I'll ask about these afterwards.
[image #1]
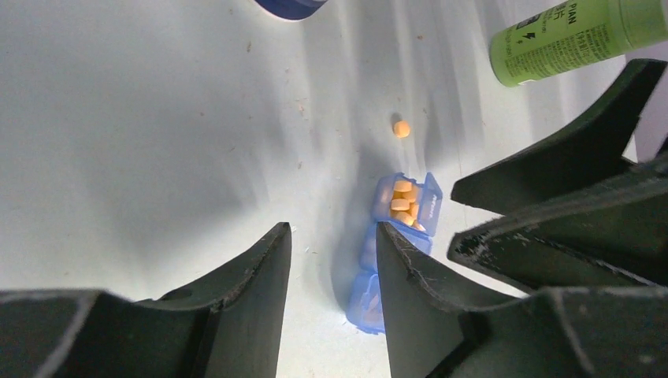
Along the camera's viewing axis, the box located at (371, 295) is 0.17 meters out.
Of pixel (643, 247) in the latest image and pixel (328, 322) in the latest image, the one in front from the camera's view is pixel (643, 247) in the latest image.
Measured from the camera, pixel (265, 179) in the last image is 0.17 meters away.
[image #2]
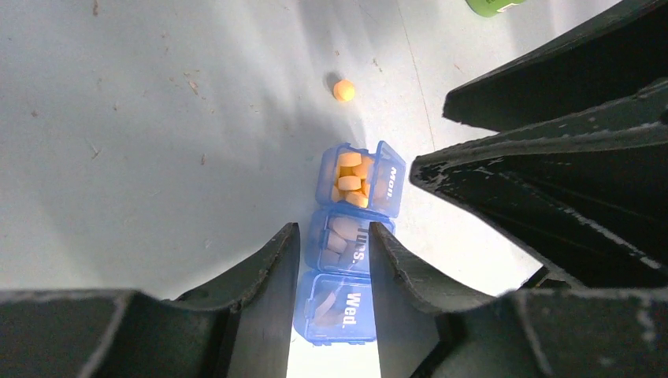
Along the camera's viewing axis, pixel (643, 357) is 0.03 meters out.
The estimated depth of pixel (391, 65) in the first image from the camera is 0.22 meters.
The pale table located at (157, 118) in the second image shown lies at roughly 0.13 meters from the camera.
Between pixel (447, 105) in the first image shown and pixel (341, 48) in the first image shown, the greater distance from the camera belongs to pixel (447, 105) in the first image shown.
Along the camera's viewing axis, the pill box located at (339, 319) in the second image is 0.14 meters out.
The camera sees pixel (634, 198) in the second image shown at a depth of 0.09 meters.
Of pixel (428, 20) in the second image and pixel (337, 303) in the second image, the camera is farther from pixel (428, 20) in the second image.
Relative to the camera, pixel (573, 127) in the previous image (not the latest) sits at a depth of 0.19 meters.
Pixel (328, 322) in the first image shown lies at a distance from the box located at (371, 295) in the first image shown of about 0.03 meters.
